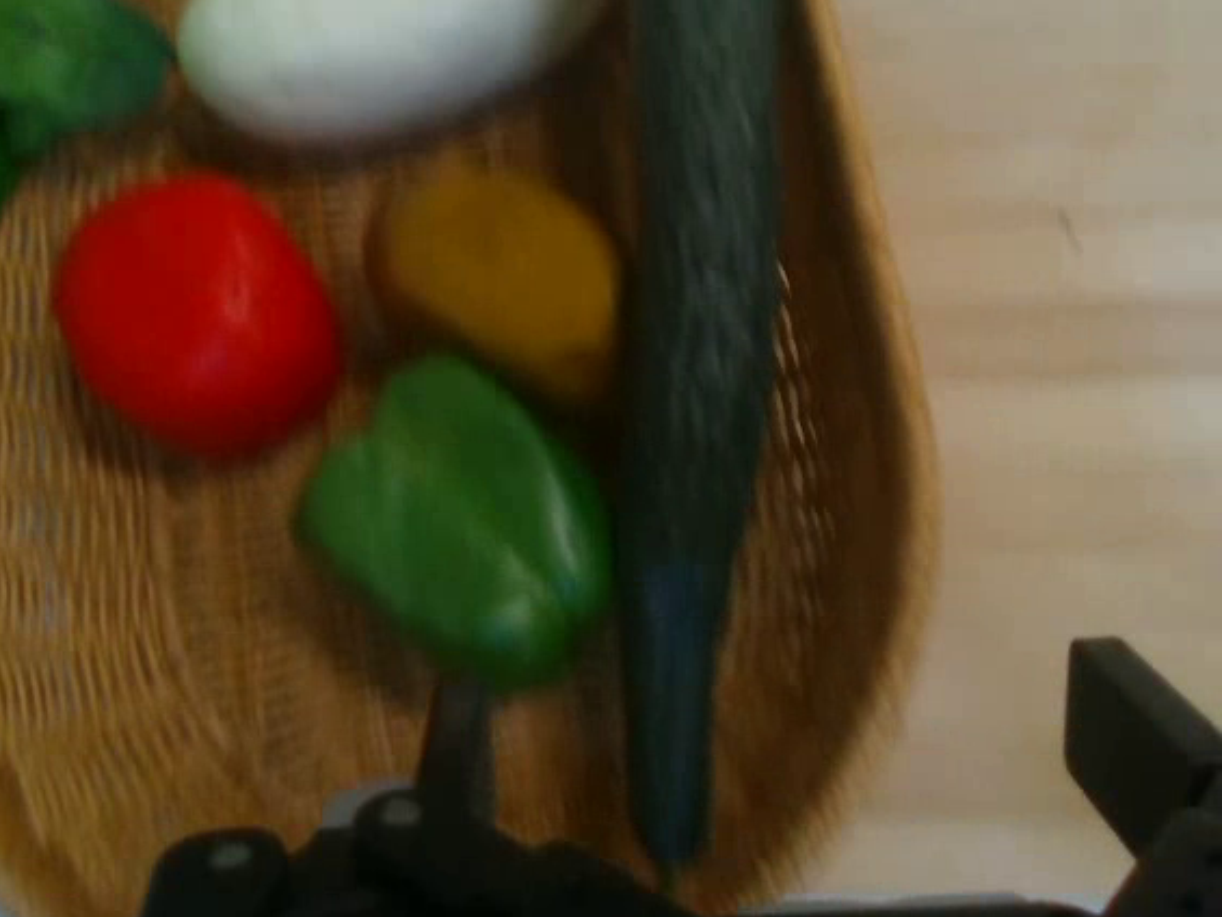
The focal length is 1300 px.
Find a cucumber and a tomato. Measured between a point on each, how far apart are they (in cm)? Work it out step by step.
Cucumber: pixel (706, 11), depth ~ 30.3 cm
Tomato: pixel (195, 314), depth ~ 33.9 cm
Offset across the image ~ 14.3 cm
Depth offset = 33.9 - 30.3 = 3.6 cm
Straight-line distance = sqrt(offset across the image**2 + depth offset**2) = sqrt(14.3**2 + 3.6**2) = 14.7 cm
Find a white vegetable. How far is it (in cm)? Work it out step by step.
Pixel: (310, 50)
Edge pixels: (180, 51), (567, 51)
Size in the image = 567 - 180 = 387 px
Physical size ~ 11.1 cm
Depth = focal length * physical size / size in the image = 1300 * 11.1 / 387 = 37.3 cm
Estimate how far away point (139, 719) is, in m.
0.371
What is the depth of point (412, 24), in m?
0.364
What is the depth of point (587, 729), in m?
0.361
